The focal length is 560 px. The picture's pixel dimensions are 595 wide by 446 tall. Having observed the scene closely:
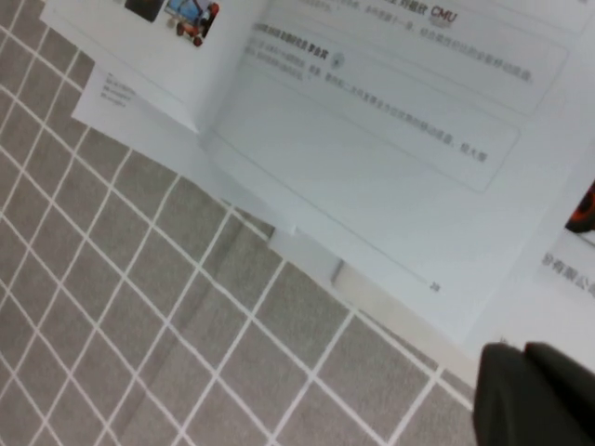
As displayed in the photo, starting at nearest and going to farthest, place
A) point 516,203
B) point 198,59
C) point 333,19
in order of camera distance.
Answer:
point 516,203, point 333,19, point 198,59

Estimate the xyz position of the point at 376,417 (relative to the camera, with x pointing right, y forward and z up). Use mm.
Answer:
(39, 270, -87)

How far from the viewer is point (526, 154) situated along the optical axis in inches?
8.30

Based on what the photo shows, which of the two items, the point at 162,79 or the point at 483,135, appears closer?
the point at 483,135

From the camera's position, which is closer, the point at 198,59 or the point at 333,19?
the point at 333,19

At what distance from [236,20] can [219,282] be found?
0.149 meters

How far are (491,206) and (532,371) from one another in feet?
0.407

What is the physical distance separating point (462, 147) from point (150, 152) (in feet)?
0.685

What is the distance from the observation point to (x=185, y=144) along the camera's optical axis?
13.58 inches

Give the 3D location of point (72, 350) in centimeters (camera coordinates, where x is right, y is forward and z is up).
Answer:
(-15.0, 38.1, -7.7)

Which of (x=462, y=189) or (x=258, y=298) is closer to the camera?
(x=462, y=189)

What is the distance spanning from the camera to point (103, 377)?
0.364m

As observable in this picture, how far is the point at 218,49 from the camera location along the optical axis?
0.326 metres

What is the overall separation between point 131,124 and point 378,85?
190mm

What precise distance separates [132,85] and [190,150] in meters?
0.069

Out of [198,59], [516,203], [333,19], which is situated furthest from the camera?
[198,59]

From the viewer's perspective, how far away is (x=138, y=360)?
1.152 ft

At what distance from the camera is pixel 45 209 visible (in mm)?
410

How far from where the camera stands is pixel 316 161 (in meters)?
0.260

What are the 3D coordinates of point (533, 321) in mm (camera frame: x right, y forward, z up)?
(100, 239, -36)

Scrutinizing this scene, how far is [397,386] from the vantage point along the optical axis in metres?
0.267

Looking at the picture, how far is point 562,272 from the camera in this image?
236 mm

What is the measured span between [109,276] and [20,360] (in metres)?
0.103
